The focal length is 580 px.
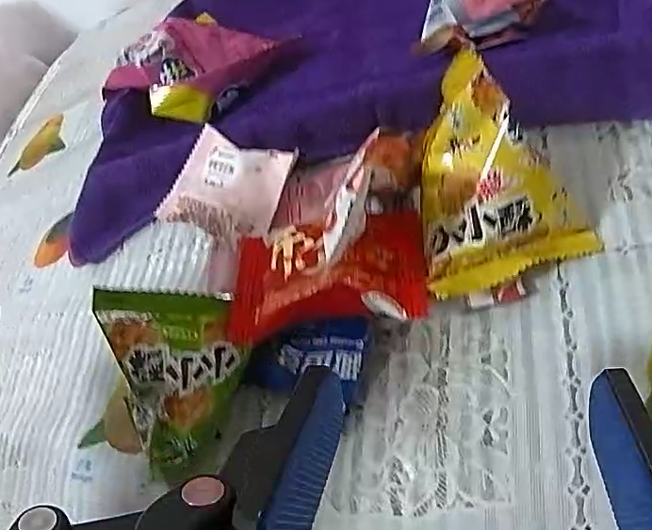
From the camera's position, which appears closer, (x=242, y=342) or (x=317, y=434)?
(x=317, y=434)

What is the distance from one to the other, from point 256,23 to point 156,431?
0.32m

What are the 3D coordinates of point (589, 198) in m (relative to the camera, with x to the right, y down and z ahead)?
(0.106, -0.027, 0.217)

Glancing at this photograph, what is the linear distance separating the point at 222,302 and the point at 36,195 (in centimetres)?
30.5

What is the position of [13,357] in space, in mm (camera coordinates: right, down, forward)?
(-206, 60, 335)

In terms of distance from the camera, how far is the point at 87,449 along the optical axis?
260 millimetres

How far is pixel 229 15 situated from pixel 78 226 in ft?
0.68

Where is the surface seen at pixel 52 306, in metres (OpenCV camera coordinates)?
(-0.177, 0.028, 0.341)

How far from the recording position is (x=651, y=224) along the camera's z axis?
198 mm

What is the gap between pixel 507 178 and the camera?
186 millimetres

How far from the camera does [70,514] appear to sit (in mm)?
243

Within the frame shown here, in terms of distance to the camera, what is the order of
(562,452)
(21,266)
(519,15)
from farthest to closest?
(21,266)
(519,15)
(562,452)

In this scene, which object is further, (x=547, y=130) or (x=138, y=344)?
(x=547, y=130)

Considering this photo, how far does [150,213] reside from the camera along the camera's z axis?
330 millimetres

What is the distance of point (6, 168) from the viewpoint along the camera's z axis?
1.667 feet

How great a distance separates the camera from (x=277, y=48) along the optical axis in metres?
0.35

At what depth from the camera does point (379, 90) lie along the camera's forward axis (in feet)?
0.85

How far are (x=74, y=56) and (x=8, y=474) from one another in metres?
0.49

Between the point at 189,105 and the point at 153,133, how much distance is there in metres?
0.03

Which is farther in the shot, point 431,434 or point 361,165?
point 361,165

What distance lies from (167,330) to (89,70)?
0.45 m

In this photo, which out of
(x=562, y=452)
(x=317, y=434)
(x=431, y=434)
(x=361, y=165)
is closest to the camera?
(x=317, y=434)

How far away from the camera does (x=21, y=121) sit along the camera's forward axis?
1.843 feet
